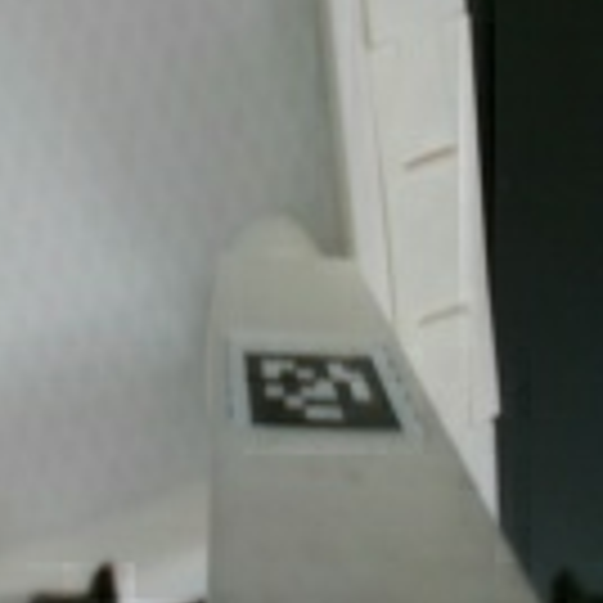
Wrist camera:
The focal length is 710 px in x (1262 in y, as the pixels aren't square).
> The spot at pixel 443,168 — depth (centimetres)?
The camera is 15.3 centimeters from the spot at pixel 443,168.
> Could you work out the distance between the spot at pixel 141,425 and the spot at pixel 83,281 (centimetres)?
My estimate is 2.5 centimeters.
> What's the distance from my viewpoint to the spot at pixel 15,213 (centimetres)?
16.9 centimeters.
